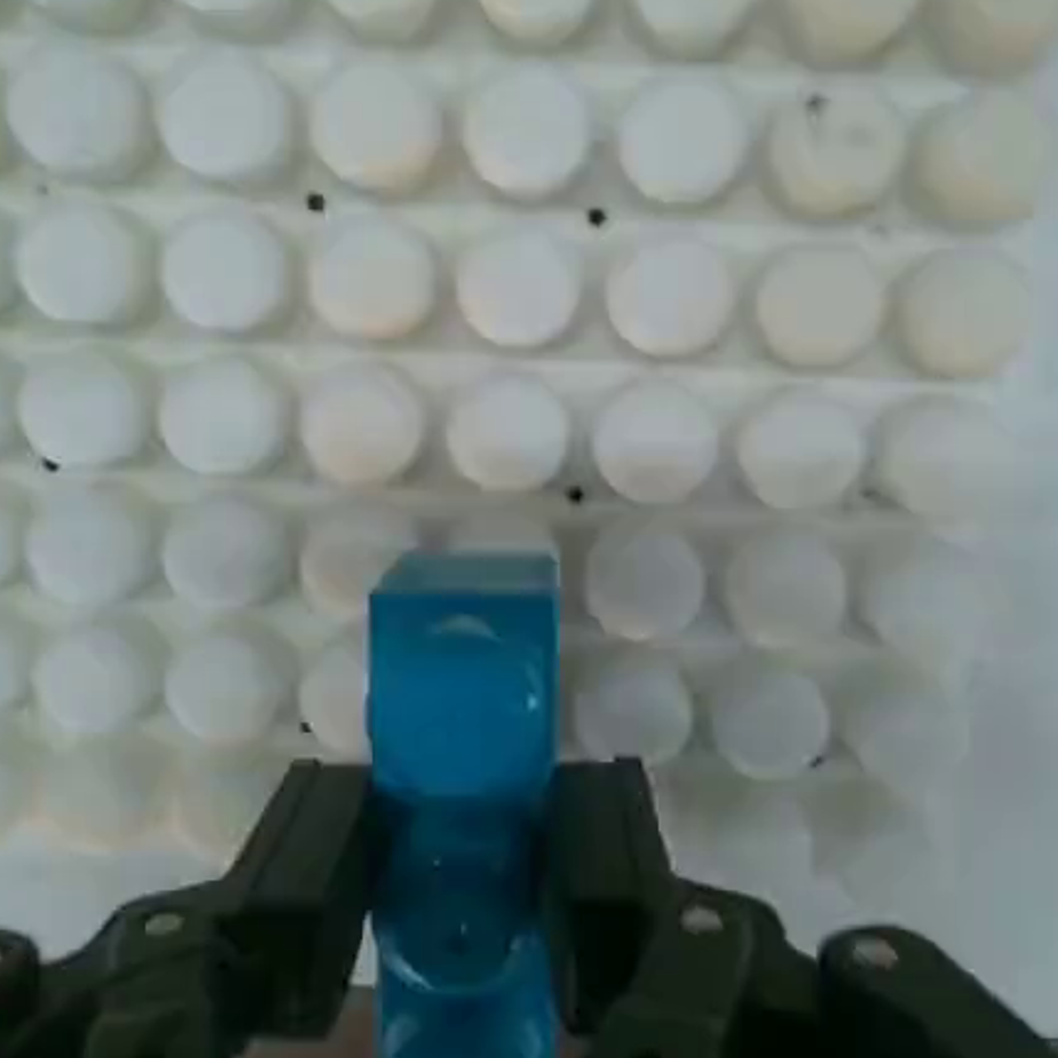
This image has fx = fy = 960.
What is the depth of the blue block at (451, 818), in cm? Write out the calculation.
True span: about 2.3 cm
Endpoints: (381, 818), (543, 818)
Span in the image = 543 - 381 = 162 px
Depth = focal length * true span / span in the image = 960 * 2.3 / 162 = 13.6 cm
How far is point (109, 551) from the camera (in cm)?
21.4
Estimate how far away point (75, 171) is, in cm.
19.9
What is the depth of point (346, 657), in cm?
21.9
